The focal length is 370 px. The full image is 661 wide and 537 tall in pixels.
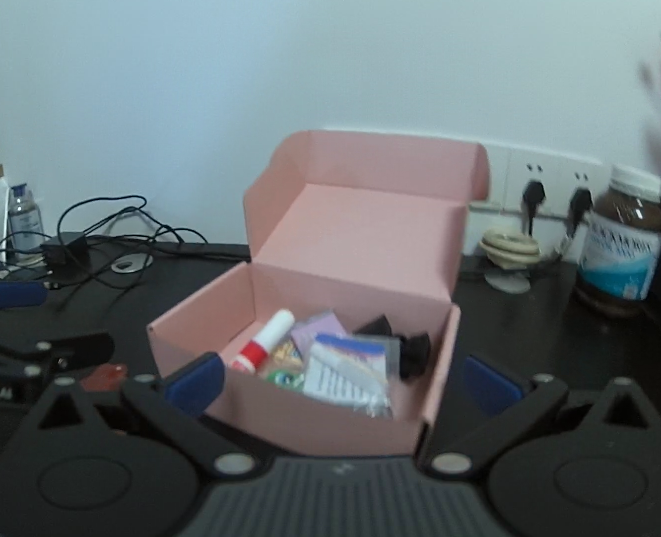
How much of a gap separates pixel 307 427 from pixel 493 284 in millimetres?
307

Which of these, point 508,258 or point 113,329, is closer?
point 113,329

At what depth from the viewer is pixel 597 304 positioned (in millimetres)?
330

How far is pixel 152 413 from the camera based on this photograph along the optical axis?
6.8 cm

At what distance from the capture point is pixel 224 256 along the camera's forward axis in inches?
18.32

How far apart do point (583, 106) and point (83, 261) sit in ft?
2.50

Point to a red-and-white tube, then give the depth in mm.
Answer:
(264, 340), 251 mm

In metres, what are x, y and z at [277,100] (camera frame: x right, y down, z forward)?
(-0.072, -0.225, 0.453)

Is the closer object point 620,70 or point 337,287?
point 337,287

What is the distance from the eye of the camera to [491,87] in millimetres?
419

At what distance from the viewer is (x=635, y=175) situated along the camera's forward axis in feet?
0.93

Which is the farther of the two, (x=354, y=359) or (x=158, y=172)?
(x=158, y=172)

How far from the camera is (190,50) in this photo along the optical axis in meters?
0.43

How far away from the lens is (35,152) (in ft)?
1.65

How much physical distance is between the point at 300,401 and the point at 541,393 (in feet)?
0.40

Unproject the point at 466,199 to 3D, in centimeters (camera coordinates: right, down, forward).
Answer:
(12.0, -6.2, 30.6)

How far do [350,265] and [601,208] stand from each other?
29.1 centimetres

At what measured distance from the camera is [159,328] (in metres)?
0.22
